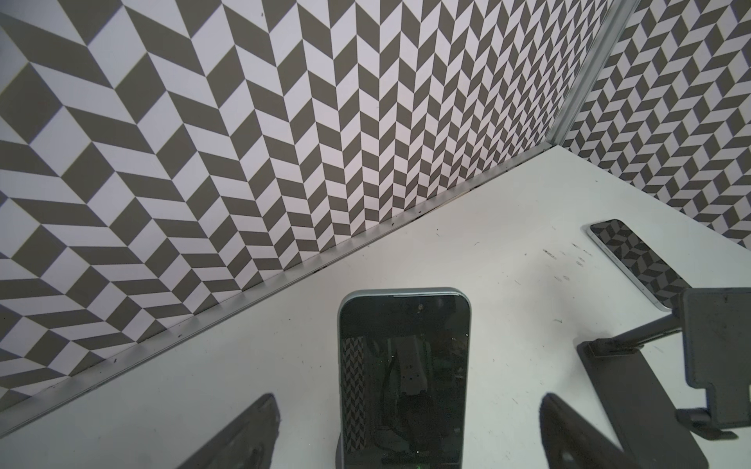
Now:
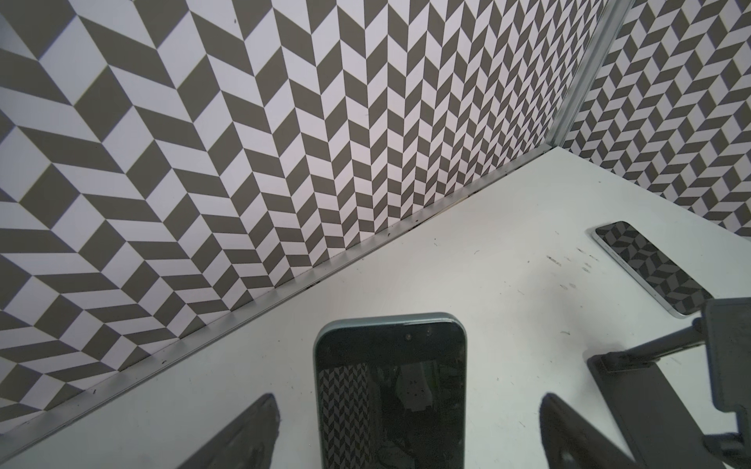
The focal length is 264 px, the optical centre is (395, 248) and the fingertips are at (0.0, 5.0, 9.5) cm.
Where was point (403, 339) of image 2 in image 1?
[416, 309]
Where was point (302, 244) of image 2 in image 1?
[311, 229]
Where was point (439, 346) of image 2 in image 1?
[447, 317]
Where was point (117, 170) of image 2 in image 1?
[149, 150]
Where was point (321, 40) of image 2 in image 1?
[339, 35]
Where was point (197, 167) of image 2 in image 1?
[220, 151]
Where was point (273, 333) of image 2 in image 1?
[283, 312]
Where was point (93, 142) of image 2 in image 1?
[129, 124]
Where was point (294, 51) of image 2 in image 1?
[314, 44]
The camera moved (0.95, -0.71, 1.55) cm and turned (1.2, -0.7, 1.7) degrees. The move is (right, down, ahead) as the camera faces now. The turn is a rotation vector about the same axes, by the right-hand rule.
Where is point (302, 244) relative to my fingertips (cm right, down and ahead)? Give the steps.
In image 1: (311, 229)
Lens distortion: small
Without the rotation = (311, 229) rotated by (-1.2, 0.7, -1.7) degrees = (314, 237)
Parallax in x = 314 - 302 = 12 px
Pixels from centre = 314 - 395 = -81 px
Depth = (focal length × move right - pixels from centre × move ahead) / parallax = (264 × 0.95 - (-81) × 1.55) / 12 = (250.8 - (-125.55)) / 12 = 376.35 / 12 = 31.4 cm
Right of the camera ≈ -11.2 cm
Down from the camera ≈ -0.4 cm
From the fingertips = (right, down, depth) - fingertips = (-11.2, -0.4, 31.4) - (0.0, 5.0, 9.5) = (-11.2, -5.4, 21.9) cm
Between the fingers? no
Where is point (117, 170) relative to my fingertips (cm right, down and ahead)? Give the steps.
In image 1: (149, 150)
Lens distortion: small
Without the rotation = (149, 150) rotated by (-1.2, 0.7, -1.7) degrees = (154, 164)
Parallax in x = 154 - 117 = 37 px
Pixels from centre = 154 - 395 = -241 px
Depth = (focal length × move right - pixels from centre × move ahead) / parallax = (264 × 0.95 - (-241) × 1.55) / 37 = (250.8 - (-373.55)) / 37 = 624.35 / 37 = 16.9 cm
Right of the camera ≈ -18.0 cm
Down from the camera ≈ -4.8 cm
From the fingertips = (right, down, depth) - fingertips = (-18.0, -4.8, 16.9) - (0.0, 5.0, 9.5) = (-18.0, -9.8, 7.4) cm
Between the fingers? no
